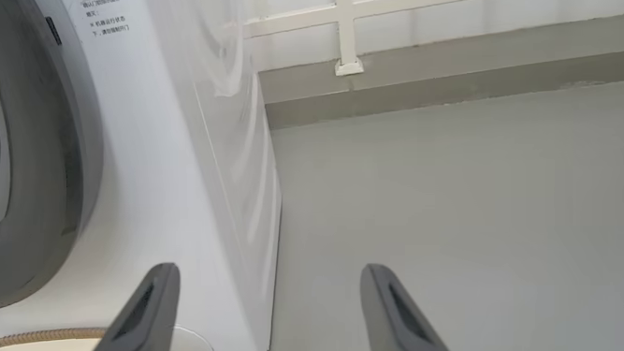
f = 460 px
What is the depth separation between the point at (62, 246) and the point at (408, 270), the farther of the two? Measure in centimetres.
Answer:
33.0
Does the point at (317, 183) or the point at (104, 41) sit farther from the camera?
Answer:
point at (317, 183)
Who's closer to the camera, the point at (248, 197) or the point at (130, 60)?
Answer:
point at (130, 60)
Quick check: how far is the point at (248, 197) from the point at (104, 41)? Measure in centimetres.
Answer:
27.6
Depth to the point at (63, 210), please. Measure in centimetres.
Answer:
36.0
